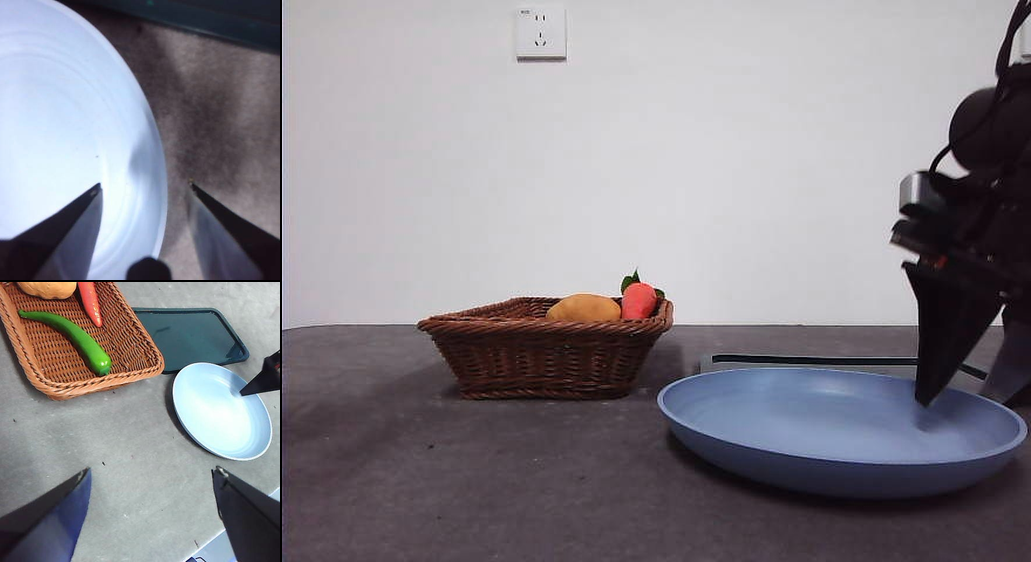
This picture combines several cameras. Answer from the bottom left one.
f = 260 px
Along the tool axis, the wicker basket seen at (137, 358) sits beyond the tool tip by 32 cm.
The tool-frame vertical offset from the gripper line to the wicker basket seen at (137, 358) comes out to 2 cm up.
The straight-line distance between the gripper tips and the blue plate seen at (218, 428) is 36 cm.
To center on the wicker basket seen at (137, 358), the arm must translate left.
